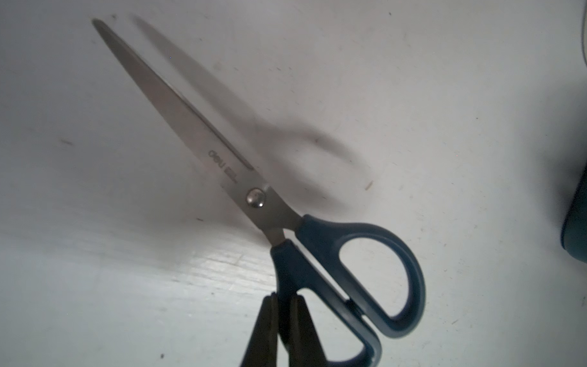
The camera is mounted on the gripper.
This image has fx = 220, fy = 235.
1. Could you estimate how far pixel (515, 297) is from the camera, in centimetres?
The distance between the lens and pixel (515, 297) is 26.8 cm.
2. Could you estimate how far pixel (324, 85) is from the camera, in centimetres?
The distance between the lens and pixel (324, 85) is 12.7 cm.
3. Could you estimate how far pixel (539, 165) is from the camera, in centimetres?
The distance between the lens and pixel (539, 165) is 23.1 cm.
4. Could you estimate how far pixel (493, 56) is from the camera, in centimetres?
The distance between the lens and pixel (493, 56) is 17.5 cm.
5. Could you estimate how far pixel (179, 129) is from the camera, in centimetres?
The distance between the lens and pixel (179, 129) is 9.3 cm.
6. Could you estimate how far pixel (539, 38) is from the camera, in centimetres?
The distance between the lens and pixel (539, 38) is 19.3 cm.
